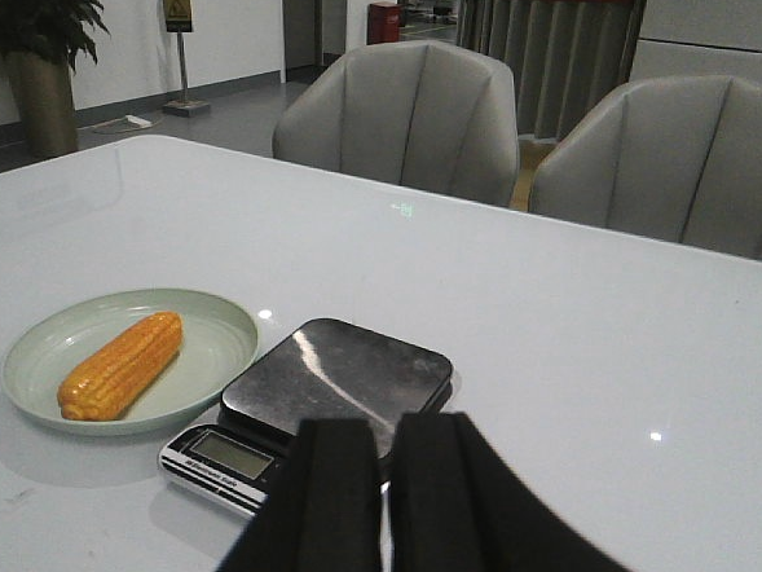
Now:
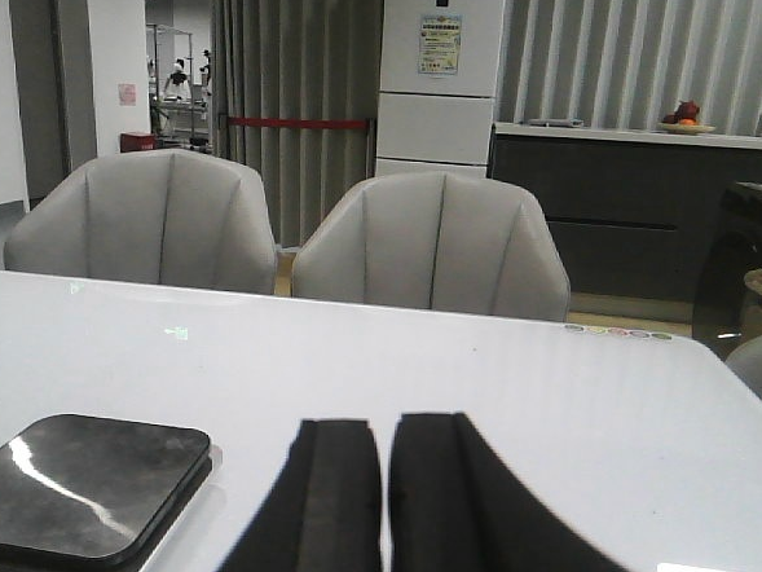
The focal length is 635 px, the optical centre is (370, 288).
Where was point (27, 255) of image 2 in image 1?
[291, 144]
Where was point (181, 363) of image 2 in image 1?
[423, 275]
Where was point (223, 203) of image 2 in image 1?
[470, 102]
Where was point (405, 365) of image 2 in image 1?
[650, 310]
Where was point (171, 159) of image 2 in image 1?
[424, 52]
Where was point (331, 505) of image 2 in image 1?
on the gripper
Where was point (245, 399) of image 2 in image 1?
[480, 322]
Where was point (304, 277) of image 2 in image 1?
[545, 190]
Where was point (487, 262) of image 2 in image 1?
out of view
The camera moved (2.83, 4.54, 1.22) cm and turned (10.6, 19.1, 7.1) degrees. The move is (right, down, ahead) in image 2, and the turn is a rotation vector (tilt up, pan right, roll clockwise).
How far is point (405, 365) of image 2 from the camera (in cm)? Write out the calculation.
Match in image 1: (650, 310)
Lens distortion: small
Corrected for the turn = (650, 310) rotated by (-10.6, -19.1, -7.1) degrees = (433, 403)
Parallax in y = 403 - 365 = 38 px
Pixels from centre = 403 - 288 = 115 px
Depth = (focal length * move down - pixels from centre * move ahead) / parallax = (635 * 4.54 - 115 * 1.22) / 38 = (2882.9 - 140.3) / 38 = 2742.6 / 38 = 72.2 cm
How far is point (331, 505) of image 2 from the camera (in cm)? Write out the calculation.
Match in image 1: it moves with the camera, so can't triangulate
Estimated depth ~ 9.6 cm
